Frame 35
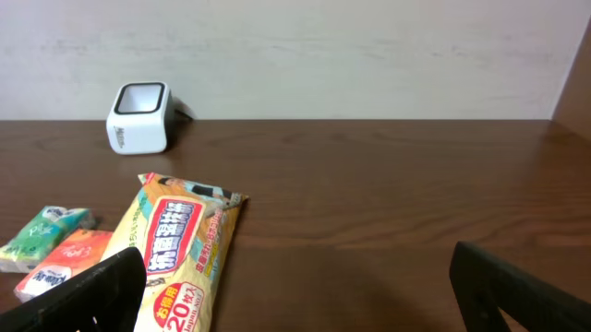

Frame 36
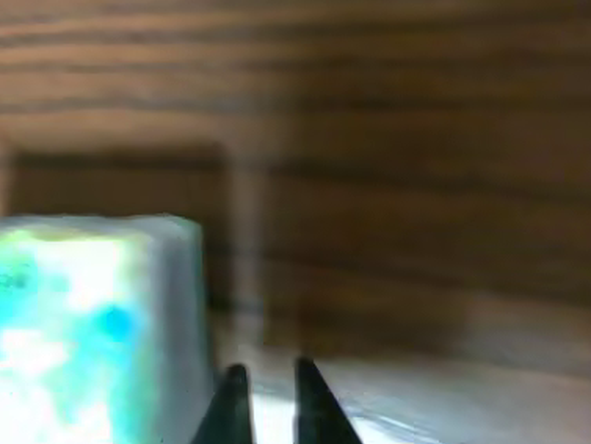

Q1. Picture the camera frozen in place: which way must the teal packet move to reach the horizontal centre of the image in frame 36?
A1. right

